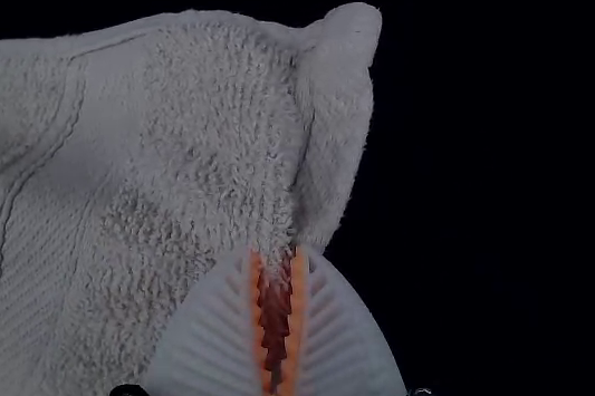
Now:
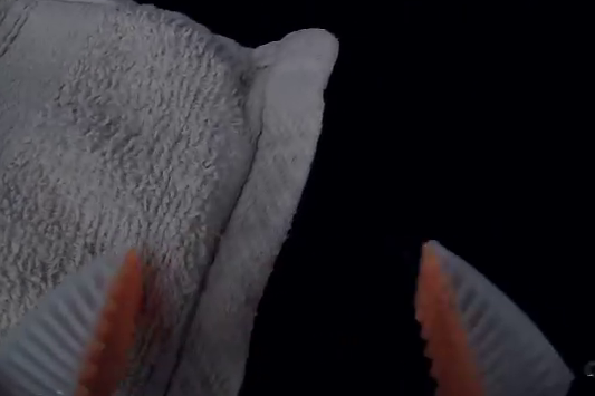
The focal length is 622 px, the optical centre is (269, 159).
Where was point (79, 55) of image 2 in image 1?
moved
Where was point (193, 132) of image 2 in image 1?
moved
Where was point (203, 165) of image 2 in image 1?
moved
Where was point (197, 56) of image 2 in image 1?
moved
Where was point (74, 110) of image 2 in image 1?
moved
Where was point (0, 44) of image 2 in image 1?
moved
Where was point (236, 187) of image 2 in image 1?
moved
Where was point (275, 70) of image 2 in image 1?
moved
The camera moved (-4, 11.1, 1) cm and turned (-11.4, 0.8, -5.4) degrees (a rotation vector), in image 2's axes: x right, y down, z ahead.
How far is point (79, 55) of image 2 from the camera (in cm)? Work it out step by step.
Same point in image 1: it moved, so can't triangulate
Depth ≈ 13.3 cm
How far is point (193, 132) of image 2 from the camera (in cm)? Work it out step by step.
Same point in image 1: it moved, so can't triangulate
Depth ≈ 12.3 cm
